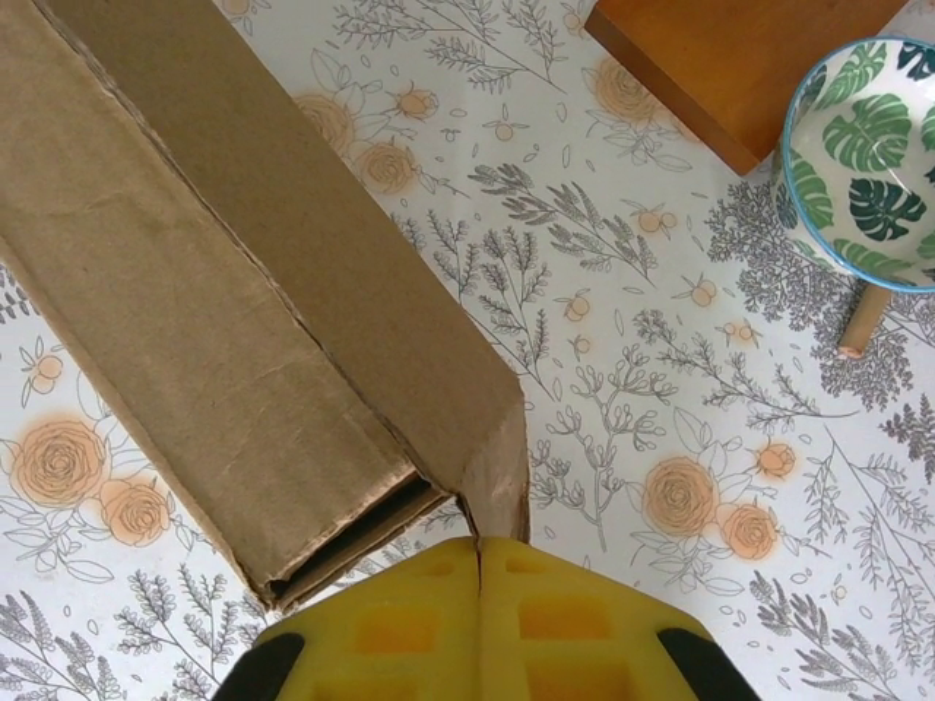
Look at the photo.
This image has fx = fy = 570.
Horizontally, the box at [725, 62] is offset from the gripper to the right.
The remaining forward travel before the fingers are even with the cardboard at [278, 349] is 2.7 cm.
You point straight at the leaf-patterned cup after moving 20.7 cm to the right and 3.9 cm up.
In the end effector frame, the vertical misalignment between the approach axis and the cardboard at [278, 349] is 2.7 cm up.
To be in line with the cardboard at [278, 349], the fingertips should slide 3.7 cm to the left.
Ignoring sideways offset, the box at [725, 62] is ahead of the fingertips along the gripper's pointing direction by 26.3 cm.
The leaf-patterned cup appears at a camera distance of 30.4 cm.
